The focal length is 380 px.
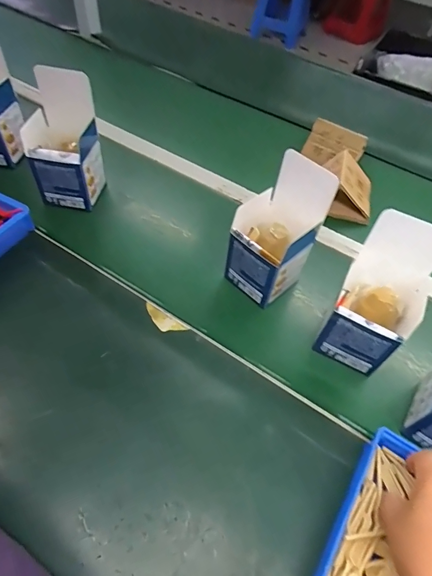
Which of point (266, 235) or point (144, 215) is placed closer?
point (266, 235)

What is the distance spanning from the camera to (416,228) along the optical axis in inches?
16.13

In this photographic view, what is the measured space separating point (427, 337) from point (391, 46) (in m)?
2.391

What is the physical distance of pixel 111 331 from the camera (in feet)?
1.598

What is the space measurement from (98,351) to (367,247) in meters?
0.350

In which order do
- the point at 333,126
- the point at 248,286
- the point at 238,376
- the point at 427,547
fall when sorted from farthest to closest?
the point at 333,126 → the point at 248,286 → the point at 238,376 → the point at 427,547

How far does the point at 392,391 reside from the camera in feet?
1.597

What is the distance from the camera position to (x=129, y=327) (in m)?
0.493

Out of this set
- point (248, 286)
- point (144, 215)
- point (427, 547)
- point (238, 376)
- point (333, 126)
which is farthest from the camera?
point (144, 215)

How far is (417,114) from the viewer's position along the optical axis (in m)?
0.919

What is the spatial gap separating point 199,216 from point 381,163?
0.395m

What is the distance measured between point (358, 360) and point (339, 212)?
28.5 centimetres

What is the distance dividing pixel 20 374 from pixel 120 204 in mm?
399

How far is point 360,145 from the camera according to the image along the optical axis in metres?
0.708

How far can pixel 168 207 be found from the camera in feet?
2.584

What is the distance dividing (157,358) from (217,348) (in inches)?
3.05

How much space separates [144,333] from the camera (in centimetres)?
49.1

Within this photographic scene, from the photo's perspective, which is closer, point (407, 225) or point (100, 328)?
point (407, 225)

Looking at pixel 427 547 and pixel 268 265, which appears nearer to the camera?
pixel 427 547

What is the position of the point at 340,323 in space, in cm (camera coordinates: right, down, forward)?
(14.5, 4.2, 44.0)

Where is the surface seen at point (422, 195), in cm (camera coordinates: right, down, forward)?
(41.0, -18.5, 75.1)

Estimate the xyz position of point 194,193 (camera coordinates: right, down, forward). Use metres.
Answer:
(-0.045, -0.197, 0.781)

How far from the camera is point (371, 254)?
443 mm
